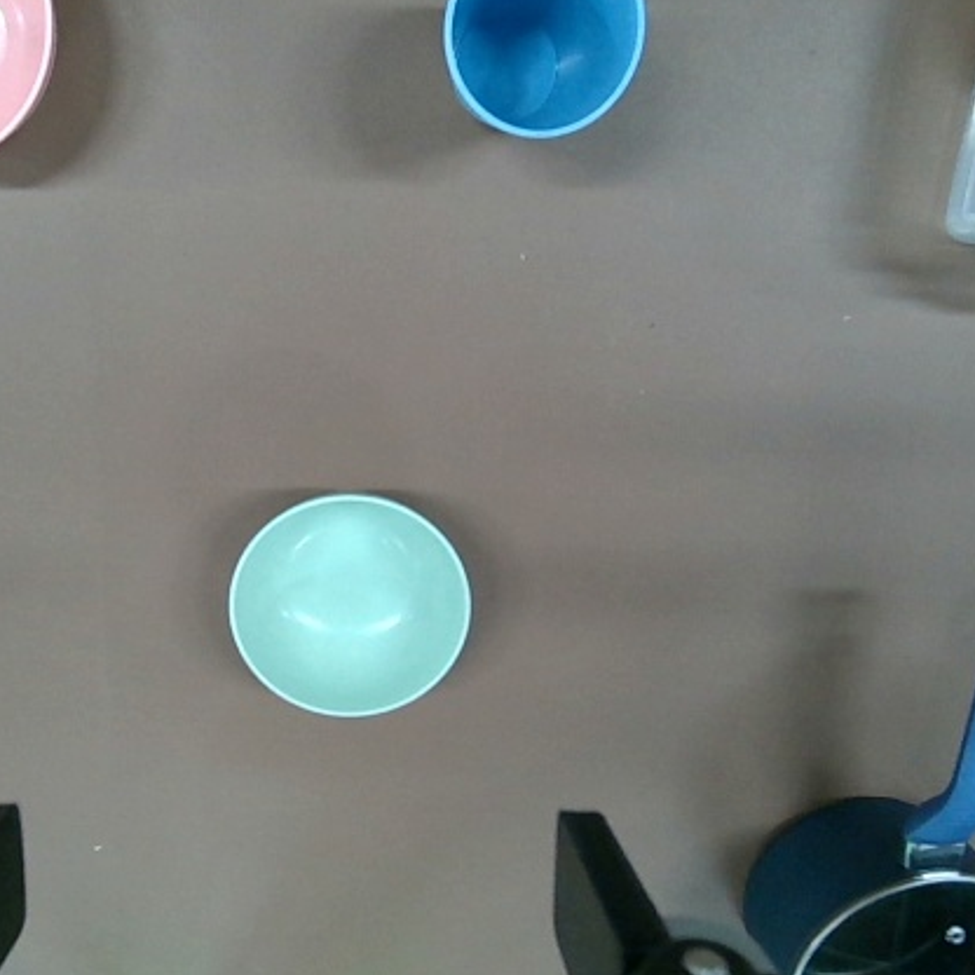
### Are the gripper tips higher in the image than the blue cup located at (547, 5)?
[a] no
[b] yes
[a]

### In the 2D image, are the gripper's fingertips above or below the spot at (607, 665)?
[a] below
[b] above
[a]

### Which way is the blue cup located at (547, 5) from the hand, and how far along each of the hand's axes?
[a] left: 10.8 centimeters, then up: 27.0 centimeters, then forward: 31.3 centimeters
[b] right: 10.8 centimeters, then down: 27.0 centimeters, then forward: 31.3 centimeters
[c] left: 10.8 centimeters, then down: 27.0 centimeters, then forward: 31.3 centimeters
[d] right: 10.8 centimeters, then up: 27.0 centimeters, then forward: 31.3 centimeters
[d]

